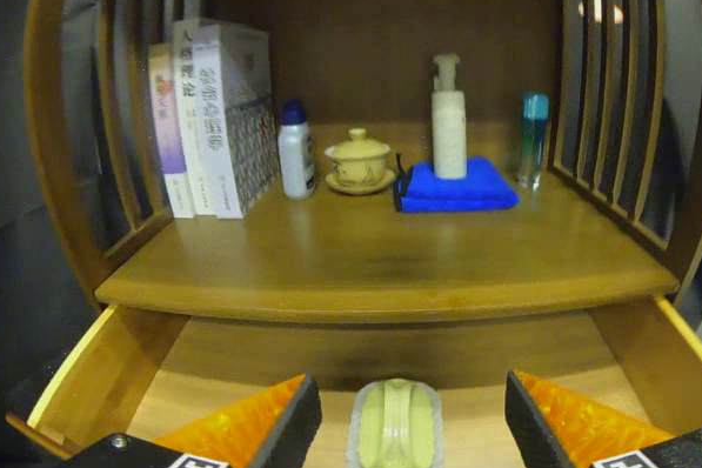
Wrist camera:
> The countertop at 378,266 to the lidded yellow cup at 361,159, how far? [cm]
17.4 centimeters
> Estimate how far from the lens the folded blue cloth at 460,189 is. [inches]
17.3 inches
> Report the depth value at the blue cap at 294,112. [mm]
424 millimeters
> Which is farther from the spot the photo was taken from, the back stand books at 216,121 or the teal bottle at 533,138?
the teal bottle
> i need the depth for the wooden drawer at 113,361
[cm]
24.6 centimeters
